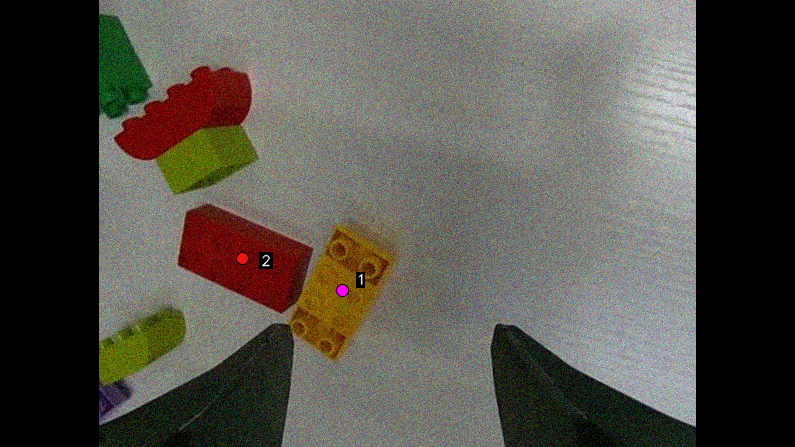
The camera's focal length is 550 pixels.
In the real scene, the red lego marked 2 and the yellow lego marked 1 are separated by 2.1 inches, point to point.
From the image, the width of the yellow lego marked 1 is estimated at 1.3 inches.
